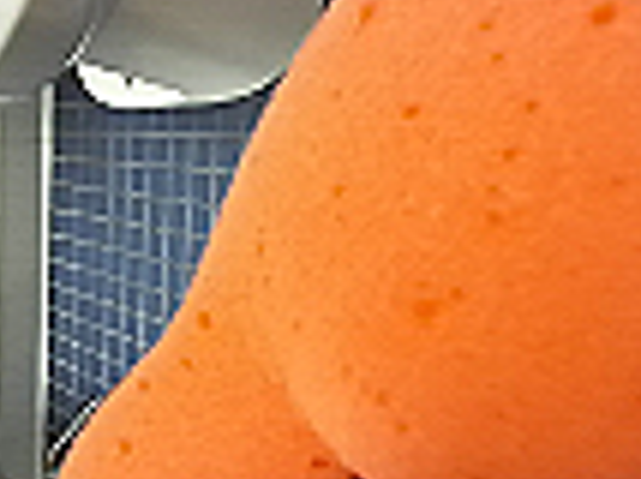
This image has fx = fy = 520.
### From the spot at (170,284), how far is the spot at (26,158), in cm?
The real-world distance between the spot at (170,284) and the spot at (26,158) is approximately 46.0 centimeters.

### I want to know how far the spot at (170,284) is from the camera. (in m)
The spot at (170,284) is at a depth of 0.884 meters.

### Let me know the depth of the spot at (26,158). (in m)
The camera is separated from the spot at (26,158) by 1.060 meters.

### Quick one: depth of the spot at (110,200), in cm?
From the lens, the spot at (110,200) is about 97.2 centimeters away.

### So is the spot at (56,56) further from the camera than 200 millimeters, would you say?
Yes

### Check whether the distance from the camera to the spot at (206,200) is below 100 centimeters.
Yes

